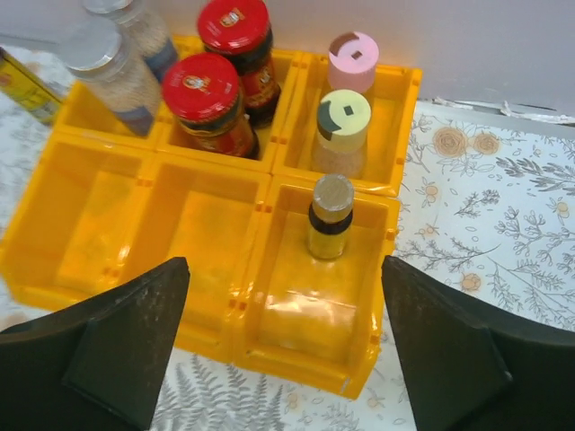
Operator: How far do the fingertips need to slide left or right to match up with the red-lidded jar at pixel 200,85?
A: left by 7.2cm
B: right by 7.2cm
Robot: A
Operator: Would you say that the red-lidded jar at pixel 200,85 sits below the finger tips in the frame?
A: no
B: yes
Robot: A
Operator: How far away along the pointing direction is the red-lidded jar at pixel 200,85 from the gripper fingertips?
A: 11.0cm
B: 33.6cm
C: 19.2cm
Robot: C
